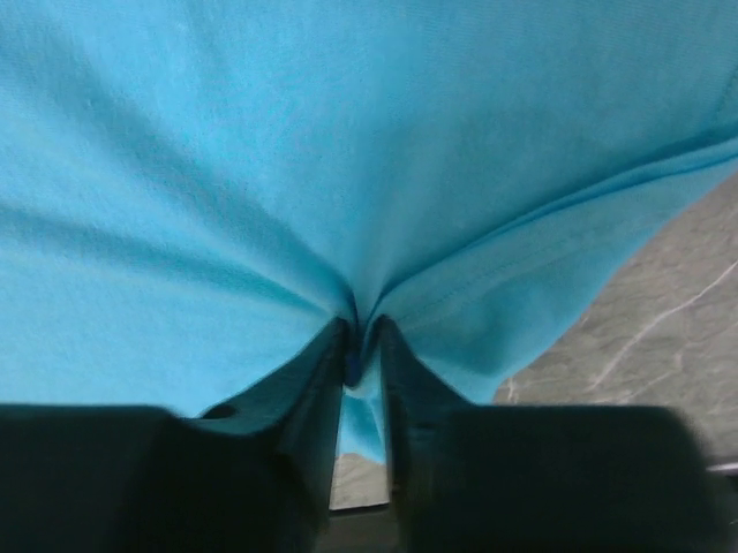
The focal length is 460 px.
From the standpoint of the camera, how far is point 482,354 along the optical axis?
16.1cm

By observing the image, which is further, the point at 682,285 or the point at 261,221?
the point at 682,285

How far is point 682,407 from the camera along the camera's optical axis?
0.663ft

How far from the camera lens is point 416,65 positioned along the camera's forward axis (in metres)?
0.102

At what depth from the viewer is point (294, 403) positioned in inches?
3.11

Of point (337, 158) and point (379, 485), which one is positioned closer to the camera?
point (337, 158)

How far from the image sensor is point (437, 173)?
4.73 inches

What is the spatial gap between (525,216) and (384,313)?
52 mm

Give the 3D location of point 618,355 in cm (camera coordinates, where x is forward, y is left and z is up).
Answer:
(17.5, -9.3, -3.2)

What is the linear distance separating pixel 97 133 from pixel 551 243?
4.83 inches

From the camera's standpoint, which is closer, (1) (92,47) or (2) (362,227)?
(1) (92,47)

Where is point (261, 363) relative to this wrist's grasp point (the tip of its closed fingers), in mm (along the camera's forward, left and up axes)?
(10, 36, -13)

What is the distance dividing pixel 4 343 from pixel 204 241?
0.262 ft

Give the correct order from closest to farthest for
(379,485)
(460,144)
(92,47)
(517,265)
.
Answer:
(92,47) → (460,144) → (517,265) → (379,485)

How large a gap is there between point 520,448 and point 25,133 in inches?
4.84

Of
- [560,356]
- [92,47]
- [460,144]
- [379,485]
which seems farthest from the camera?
[379,485]

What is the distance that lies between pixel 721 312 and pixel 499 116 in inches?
4.78

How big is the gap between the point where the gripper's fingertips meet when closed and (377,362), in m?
0.015

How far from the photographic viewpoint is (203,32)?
0.307 ft

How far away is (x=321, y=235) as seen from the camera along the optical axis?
129 mm

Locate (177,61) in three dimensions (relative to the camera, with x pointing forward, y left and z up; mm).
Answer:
(96, 43, 46)

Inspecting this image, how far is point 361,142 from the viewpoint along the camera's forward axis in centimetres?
11.3

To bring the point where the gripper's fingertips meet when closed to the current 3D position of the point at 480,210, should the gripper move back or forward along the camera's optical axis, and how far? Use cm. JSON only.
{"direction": "back", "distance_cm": 2.1}

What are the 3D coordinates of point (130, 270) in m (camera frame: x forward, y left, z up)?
(0.129, 0.071, 0.001)

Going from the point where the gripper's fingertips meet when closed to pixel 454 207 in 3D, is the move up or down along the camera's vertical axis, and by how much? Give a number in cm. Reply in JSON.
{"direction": "up", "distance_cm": 3.7}

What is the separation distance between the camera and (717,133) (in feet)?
0.393

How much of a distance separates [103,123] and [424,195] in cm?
8.0
